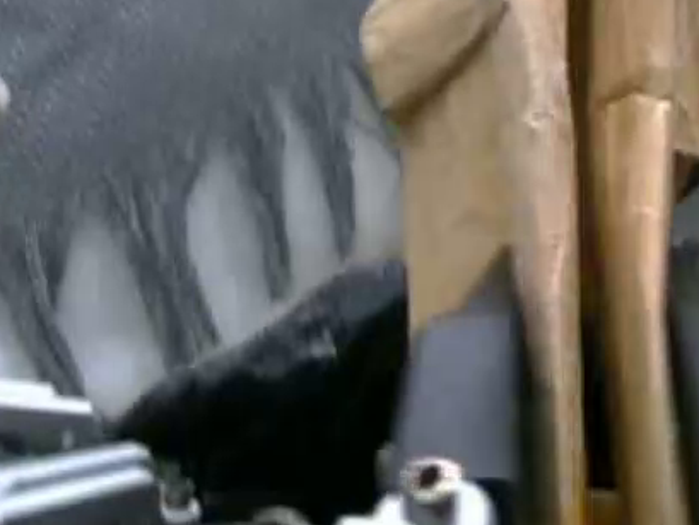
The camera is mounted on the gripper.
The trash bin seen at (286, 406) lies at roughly 21.3 cm from the camera.
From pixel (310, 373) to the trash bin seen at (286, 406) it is 0.8 cm.
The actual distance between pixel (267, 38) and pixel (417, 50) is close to 41.5 cm.
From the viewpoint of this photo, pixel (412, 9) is 14.8 cm away.
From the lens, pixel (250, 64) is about 54.5 cm away.
